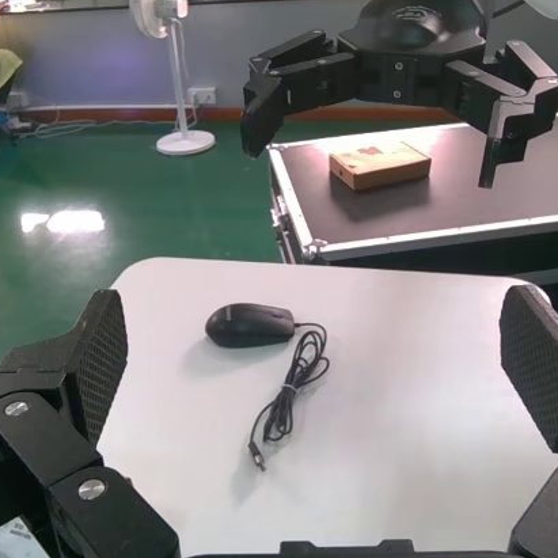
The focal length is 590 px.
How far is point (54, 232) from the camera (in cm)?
265.9
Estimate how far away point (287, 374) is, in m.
0.656
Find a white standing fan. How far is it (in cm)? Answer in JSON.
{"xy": [166, 25], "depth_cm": 292.5}
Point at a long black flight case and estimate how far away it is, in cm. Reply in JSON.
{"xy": [541, 201], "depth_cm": 150.7}
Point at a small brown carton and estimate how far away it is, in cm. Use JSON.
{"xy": [379, 164], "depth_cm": 162.6}
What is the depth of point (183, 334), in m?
0.736
